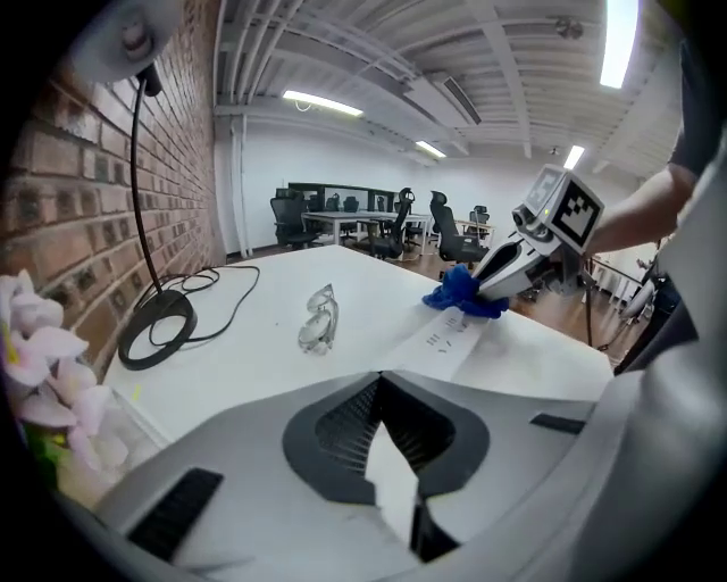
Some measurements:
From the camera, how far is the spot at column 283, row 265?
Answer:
Estimated at 41.8 centimeters.
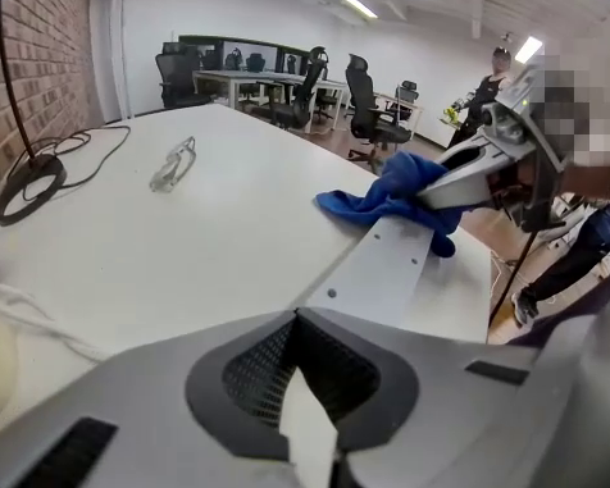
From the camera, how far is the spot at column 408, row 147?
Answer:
Estimated at 295.3 centimeters.
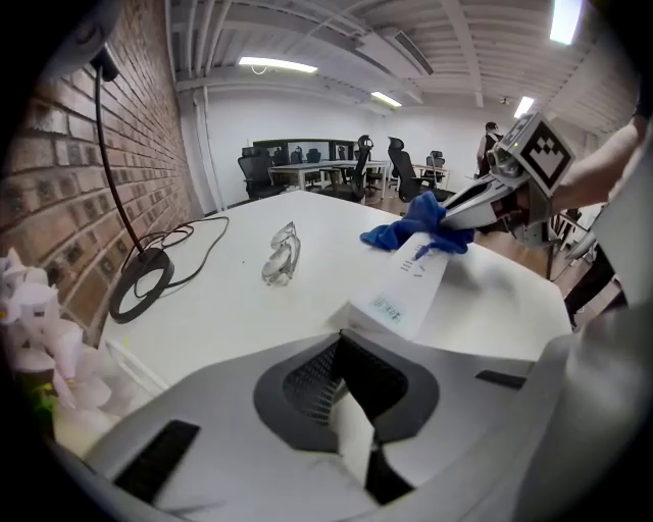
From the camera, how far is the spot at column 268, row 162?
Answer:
Estimated at 243.4 centimeters.
